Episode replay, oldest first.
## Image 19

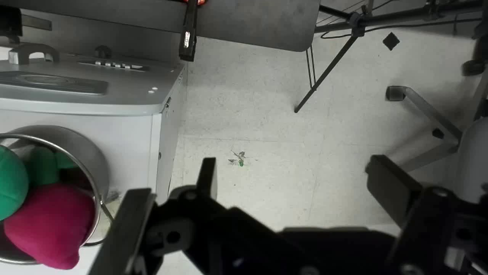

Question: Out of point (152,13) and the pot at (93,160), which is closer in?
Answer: the pot at (93,160)

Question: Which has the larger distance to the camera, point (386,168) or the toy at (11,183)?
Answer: the toy at (11,183)

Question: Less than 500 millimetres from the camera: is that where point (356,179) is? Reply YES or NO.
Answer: NO

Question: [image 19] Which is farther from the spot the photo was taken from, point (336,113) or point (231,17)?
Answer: point (336,113)

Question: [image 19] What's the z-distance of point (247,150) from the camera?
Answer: 1124 millimetres

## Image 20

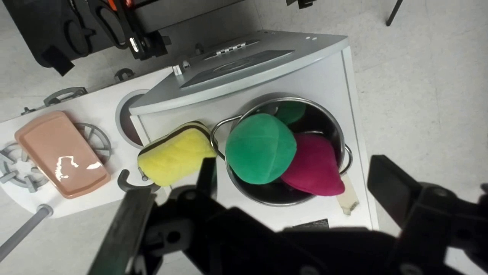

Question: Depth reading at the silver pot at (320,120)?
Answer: 286 millimetres

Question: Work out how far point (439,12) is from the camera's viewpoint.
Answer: 998 millimetres

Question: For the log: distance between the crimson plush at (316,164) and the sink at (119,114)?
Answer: 580 millimetres

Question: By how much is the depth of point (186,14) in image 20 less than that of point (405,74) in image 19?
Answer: 743 millimetres

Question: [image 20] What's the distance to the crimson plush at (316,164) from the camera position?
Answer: 267 millimetres

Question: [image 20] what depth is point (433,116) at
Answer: 1124 millimetres

